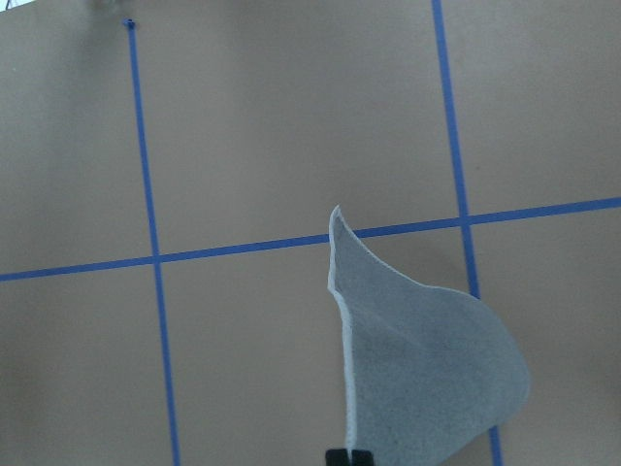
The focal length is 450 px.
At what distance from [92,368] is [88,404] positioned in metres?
0.051

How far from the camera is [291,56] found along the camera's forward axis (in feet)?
1.825

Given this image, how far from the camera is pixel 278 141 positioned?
558 millimetres

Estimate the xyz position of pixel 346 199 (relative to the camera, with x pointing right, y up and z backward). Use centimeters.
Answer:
(4.2, 3.8, -53.4)

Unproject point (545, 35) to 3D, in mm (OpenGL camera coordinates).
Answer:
(251, 211, -481)

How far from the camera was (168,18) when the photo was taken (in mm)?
603

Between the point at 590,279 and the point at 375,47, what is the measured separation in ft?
1.143

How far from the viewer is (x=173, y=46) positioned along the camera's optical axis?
0.600 m

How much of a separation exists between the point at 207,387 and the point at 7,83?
1.781 ft

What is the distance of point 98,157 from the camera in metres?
0.628

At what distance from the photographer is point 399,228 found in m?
0.517

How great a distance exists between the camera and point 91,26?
635 millimetres

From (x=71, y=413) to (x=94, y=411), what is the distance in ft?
0.131

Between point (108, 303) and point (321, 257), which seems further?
point (108, 303)

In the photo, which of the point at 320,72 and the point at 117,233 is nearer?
the point at 320,72

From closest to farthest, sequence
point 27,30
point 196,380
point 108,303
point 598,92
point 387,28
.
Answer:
point 598,92
point 387,28
point 196,380
point 108,303
point 27,30

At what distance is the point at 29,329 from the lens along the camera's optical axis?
2.139 feet

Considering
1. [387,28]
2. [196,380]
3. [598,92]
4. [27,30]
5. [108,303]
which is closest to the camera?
[598,92]

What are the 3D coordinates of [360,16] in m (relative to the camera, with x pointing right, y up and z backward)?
(0.058, 0.257, -0.534)

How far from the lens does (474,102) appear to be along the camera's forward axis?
498mm

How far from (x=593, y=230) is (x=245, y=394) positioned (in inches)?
17.22

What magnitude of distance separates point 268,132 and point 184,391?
0.351 meters
